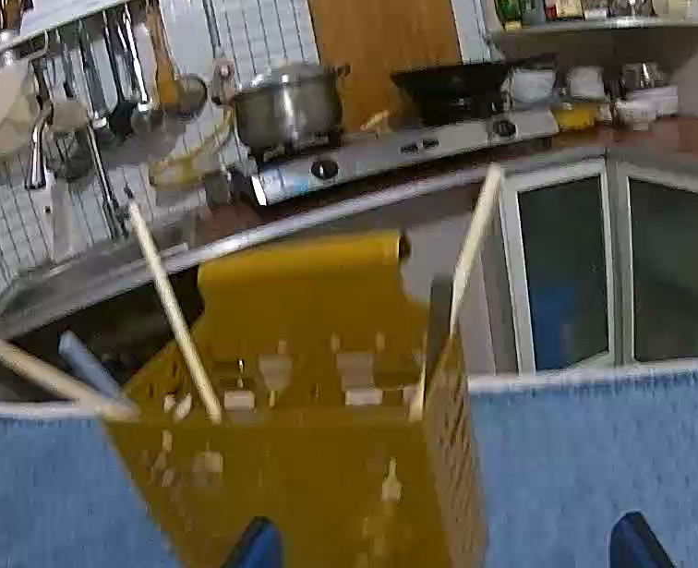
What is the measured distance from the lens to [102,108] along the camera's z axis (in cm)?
138.6

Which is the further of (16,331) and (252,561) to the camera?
(16,331)

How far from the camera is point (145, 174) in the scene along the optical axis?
4.859ft

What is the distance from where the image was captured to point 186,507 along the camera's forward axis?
0.24 meters

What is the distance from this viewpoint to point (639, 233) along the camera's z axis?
4.021 feet

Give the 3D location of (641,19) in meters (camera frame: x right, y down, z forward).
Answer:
(0.757, -0.765, 1.302)

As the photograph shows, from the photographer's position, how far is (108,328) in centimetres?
110.8

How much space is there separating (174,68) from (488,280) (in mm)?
992

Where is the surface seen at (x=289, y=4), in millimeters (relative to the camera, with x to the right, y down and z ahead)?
(-195, -804, 1493)

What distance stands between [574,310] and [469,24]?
0.97m

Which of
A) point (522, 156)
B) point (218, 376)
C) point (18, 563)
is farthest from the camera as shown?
point (522, 156)

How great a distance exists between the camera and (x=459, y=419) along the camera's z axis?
0.23m

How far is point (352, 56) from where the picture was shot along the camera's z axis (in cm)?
155.9

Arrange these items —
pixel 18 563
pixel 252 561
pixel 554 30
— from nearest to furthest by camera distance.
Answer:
pixel 252 561 → pixel 18 563 → pixel 554 30

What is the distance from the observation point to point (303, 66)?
1.22 meters

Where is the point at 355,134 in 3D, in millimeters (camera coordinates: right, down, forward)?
(9, -368, 1369)

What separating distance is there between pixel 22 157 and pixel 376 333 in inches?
60.16

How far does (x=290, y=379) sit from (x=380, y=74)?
146.8cm

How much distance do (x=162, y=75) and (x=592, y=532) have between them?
4.803ft

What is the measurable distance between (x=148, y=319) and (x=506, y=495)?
976 millimetres

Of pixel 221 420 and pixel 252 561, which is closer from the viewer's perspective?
pixel 252 561

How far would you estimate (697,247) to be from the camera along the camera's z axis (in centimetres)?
105.6
